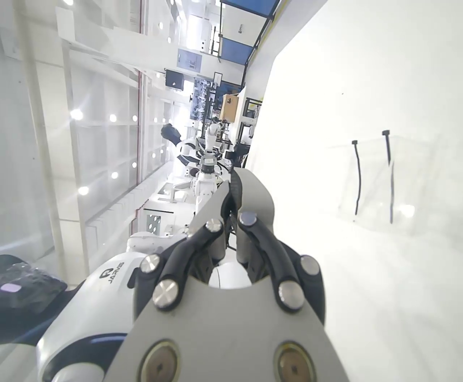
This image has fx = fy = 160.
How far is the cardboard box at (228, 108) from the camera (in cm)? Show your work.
Physical size ≈ 28.9 cm
Edge pixels: (226, 120), (231, 95)
Size in the image = √((231 − 226)² + (120 − 95)²) = 25 px
Depth = focal length × physical size / size in the image = 160 × 28.9 / 25 = 185.0 cm
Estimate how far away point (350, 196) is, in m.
0.22
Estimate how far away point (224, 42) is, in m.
4.02
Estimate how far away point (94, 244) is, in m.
3.65
